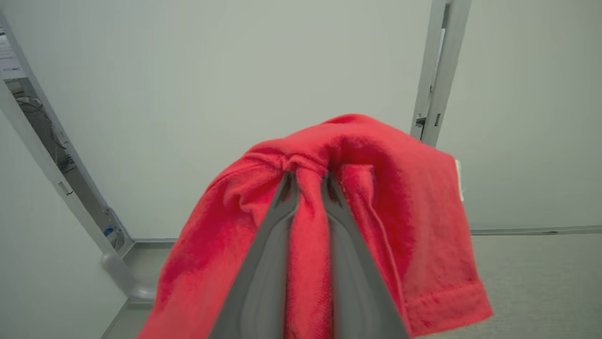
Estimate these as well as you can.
1. Tell me how far into the scene the spot at pixel (210,16) sits, measured from the camera.
A. 0.247 m
B. 0.494 m
B
2. Report the depth value at the spot at pixel (439,132).
A. 1.833 m
B. 1.039 m
C. 0.589 m
C
3. Does the spot at pixel (520,142) or the spot at pixel (355,16) sit farther from the camera?
A. the spot at pixel (520,142)
B. the spot at pixel (355,16)
A
4. Camera distance of the spot at pixel (199,29)?
A. 0.116 m
B. 1.063 m
C. 0.508 m
D. 0.243 m
C
